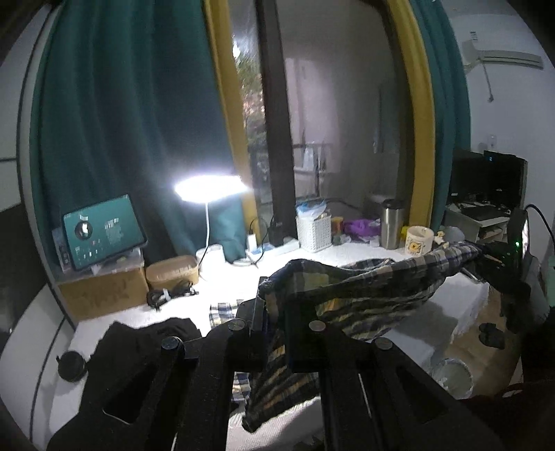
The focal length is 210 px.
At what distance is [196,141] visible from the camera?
512 millimetres

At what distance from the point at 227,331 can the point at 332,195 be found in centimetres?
88.0

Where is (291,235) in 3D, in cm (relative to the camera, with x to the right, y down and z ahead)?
(5.3, 0.2, 79.9)

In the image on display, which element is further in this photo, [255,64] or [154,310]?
[255,64]

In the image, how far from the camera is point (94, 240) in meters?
0.403

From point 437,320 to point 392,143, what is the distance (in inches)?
34.32

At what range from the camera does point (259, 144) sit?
73.9 cm

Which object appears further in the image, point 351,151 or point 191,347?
point 351,151

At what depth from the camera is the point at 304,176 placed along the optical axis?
31.95 inches

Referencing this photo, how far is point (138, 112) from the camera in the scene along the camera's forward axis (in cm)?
42.8

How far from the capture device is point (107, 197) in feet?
1.604

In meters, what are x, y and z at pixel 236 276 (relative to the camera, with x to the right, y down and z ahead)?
(-0.122, 0.122, 0.614)

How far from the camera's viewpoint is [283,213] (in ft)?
2.585

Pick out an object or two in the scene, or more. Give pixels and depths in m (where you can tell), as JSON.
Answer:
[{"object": "lit desk lamp", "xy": [207, 189], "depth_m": 0.511}, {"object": "bin", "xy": [451, 376]}, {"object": "black garment", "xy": [138, 343], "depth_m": 0.328}, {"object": "white table", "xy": [447, 312], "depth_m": 0.364}]

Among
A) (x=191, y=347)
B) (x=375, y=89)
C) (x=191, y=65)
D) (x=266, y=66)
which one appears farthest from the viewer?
(x=375, y=89)

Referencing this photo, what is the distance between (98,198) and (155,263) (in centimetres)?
27.7

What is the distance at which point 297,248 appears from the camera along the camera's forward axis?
0.756m

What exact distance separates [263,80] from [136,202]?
61.1 centimetres
